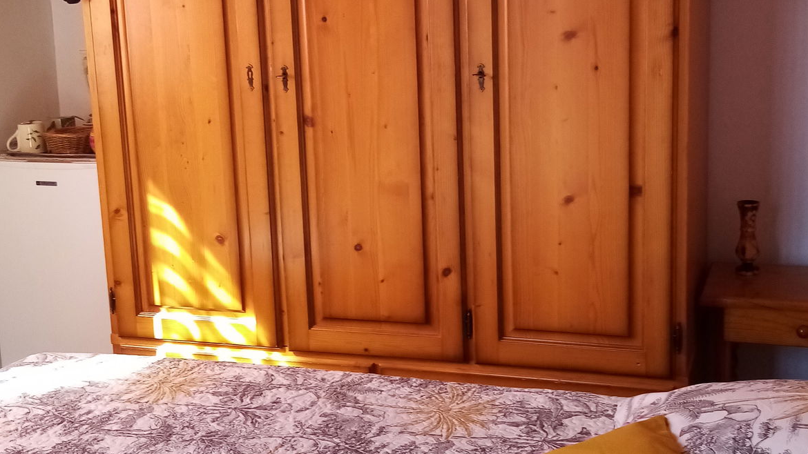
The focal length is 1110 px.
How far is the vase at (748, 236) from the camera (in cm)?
304.4
